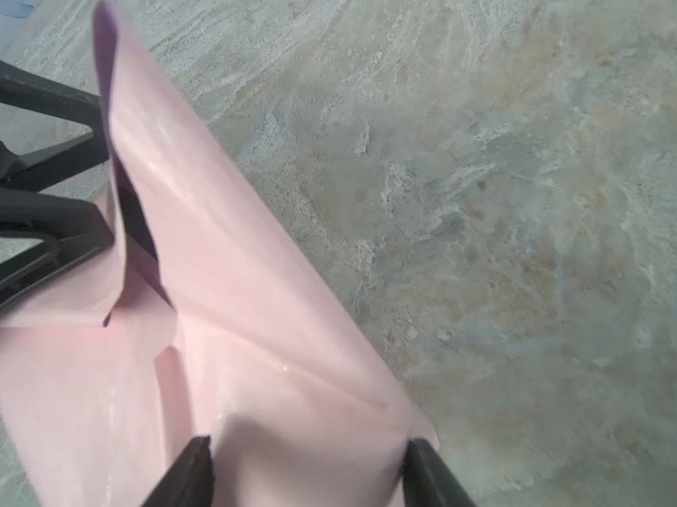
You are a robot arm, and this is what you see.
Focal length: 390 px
(1) how far away is the spot at (x=146, y=454) from the camera in this shot
I need it in metres.
Solution: 0.101
(2) How much distance separates the camera from the spot at (x=561, y=386)? I need it in metres.
Solution: 0.194
(3) From the viewpoint of this shot, is the spot at (x=12, y=278) under 0.2m away? Reply YES or NO.
Solution: YES
(4) Quick check: how far is the spot at (x=12, y=278) from the spot at (x=0, y=494)? I need it in metres.
Solution: 0.268
(5) Work out how far the spot at (x=0, y=494) is from the camera's viewpoint. I need it in metres.
Solution: 0.266
(6) Could you estimate how far the spot at (x=575, y=439) is from the camera? I need it in metres.
Solution: 0.187
(7) Next: the spot at (x=74, y=50) or the spot at (x=491, y=466), which is closer to the camera?
Solution: spot at (x=491, y=466)
